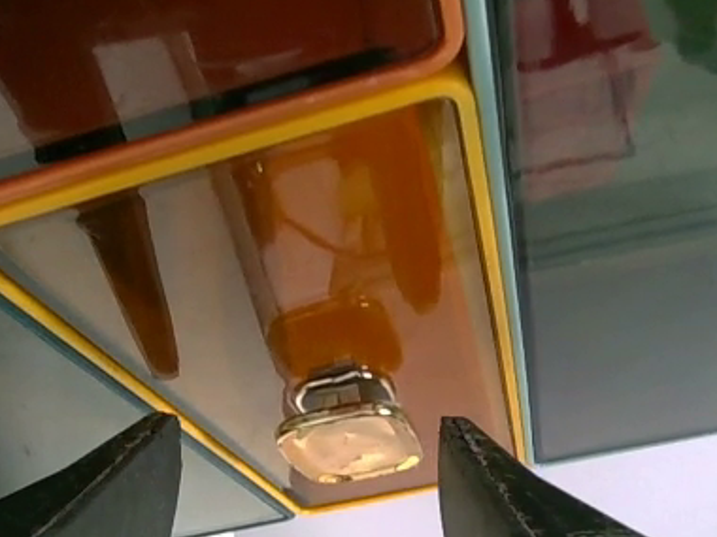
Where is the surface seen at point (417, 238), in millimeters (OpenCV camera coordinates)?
(9, -4, 115)

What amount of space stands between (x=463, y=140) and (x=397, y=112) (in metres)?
0.011

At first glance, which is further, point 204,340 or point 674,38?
point 204,340

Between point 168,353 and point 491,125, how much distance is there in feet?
0.233

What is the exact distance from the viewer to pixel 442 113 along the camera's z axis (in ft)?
0.307

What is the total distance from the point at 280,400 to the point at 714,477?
0.365 m

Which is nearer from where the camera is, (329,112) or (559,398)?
(329,112)

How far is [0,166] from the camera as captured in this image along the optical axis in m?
0.090

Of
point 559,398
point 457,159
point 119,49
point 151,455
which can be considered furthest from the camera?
point 559,398

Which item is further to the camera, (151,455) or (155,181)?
(151,455)

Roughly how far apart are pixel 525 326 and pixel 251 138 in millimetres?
75

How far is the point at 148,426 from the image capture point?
0.428ft

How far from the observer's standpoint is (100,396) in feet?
0.464

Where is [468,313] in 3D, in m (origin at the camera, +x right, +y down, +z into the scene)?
(0.020, 0.008, 0.136)

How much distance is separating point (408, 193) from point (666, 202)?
4.3cm

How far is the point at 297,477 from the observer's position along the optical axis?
0.646 ft

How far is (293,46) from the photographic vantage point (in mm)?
83

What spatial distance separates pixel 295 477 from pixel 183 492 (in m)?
0.030

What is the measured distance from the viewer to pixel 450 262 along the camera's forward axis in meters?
0.121

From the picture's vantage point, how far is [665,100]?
3.87 inches

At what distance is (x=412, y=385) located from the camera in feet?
0.521

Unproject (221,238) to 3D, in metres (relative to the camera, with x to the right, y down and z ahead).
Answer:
(-0.020, -0.004, 0.108)

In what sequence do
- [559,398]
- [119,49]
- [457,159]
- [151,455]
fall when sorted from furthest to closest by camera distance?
[559,398] > [151,455] > [457,159] > [119,49]
